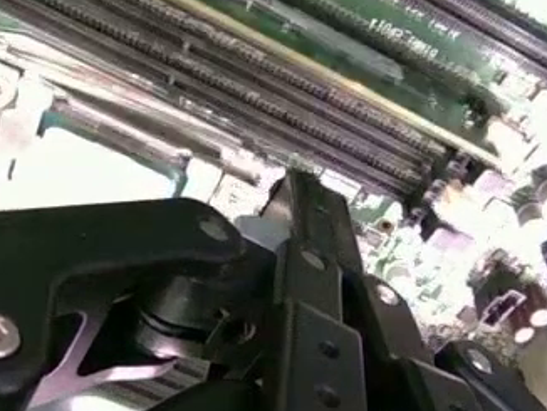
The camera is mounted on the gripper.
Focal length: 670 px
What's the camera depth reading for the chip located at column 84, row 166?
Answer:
18.5 centimetres
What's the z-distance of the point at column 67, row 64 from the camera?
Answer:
17.5 centimetres
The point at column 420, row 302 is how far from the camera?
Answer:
21.2 centimetres
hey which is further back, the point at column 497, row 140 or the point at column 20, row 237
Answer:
the point at column 497, row 140
